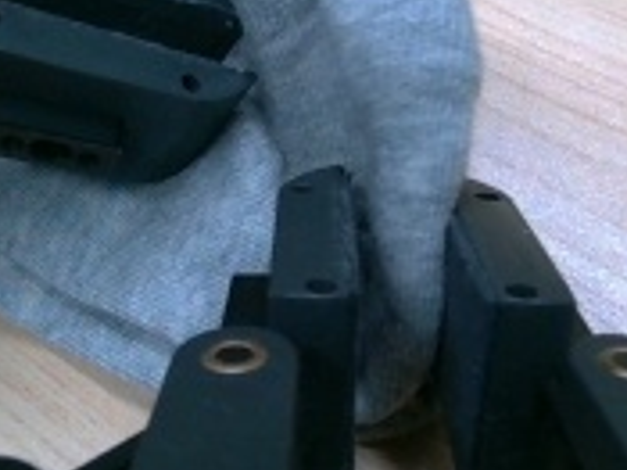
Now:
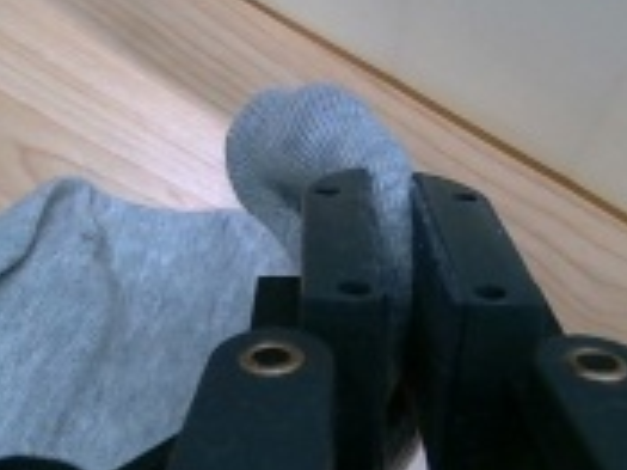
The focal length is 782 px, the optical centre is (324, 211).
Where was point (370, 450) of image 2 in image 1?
on the gripper
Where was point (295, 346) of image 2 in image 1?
on the gripper
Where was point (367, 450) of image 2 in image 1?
on the gripper
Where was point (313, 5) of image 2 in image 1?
out of view
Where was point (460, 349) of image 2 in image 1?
on the gripper
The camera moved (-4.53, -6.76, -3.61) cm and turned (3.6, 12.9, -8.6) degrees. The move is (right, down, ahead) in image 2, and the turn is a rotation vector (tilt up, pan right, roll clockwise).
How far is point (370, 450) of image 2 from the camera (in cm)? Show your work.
In image 1: it moves with the camera, so can't triangulate
Depth by eye ≈ 7.5 cm
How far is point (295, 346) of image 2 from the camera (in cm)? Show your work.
In image 1: it moves with the camera, so can't triangulate
Depth by eye ≈ 6.9 cm
